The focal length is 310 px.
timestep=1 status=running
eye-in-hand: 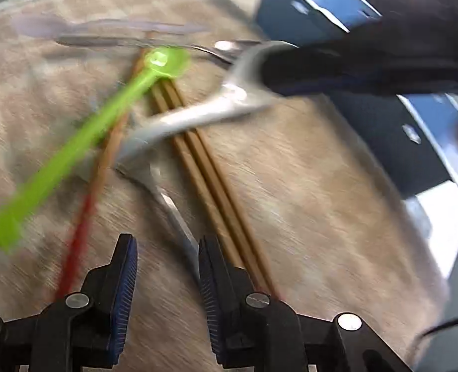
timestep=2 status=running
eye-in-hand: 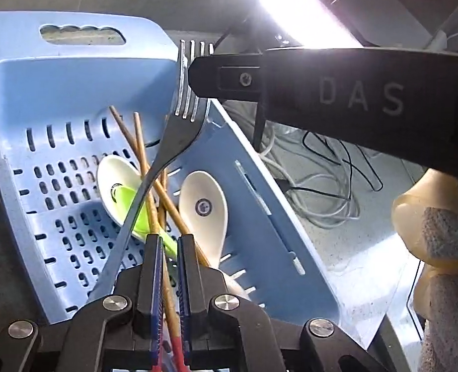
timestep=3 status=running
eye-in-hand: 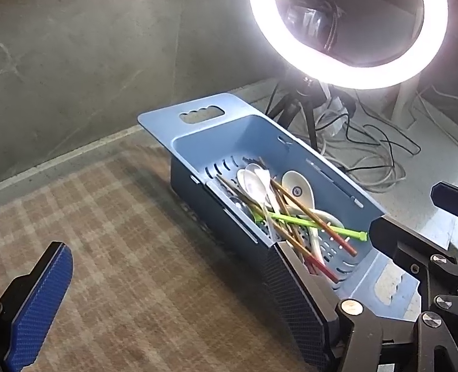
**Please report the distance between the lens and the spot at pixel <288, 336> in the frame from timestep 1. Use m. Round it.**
0.07 m

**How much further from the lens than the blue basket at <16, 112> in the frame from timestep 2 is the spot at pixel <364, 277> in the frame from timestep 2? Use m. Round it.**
0.26 m

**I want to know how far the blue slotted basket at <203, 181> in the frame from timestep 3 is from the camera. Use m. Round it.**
0.33 m

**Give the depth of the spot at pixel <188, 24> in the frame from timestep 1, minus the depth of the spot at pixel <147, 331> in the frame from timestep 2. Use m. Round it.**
0.15 m

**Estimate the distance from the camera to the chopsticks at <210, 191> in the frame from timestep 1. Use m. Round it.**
0.16 m

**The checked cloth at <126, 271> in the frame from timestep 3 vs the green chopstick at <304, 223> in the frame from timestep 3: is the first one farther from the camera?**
no

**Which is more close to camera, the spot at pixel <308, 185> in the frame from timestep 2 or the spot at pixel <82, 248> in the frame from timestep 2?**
the spot at pixel <82, 248> in the frame from timestep 2

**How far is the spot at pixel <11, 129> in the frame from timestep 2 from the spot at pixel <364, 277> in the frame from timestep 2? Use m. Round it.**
0.51 m

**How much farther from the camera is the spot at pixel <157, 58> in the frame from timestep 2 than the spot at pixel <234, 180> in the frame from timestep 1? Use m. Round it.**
0.08 m

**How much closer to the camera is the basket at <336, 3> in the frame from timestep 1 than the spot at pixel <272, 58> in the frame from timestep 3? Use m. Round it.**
0.35 m

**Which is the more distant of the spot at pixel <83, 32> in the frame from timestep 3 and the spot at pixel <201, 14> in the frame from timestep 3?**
the spot at pixel <201, 14> in the frame from timestep 3

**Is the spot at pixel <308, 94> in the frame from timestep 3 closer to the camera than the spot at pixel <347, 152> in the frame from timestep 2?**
yes

